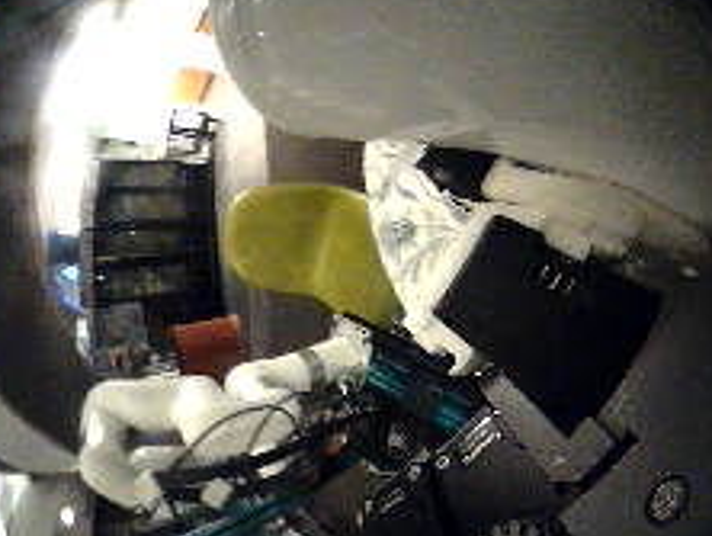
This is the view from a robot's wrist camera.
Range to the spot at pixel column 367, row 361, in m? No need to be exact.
0.60 m
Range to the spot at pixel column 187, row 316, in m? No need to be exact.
2.99 m
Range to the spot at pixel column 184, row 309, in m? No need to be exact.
2.96 m
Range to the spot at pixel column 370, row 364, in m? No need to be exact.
0.59 m
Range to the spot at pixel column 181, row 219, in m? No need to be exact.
2.86 m
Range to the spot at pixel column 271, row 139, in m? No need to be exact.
2.12 m
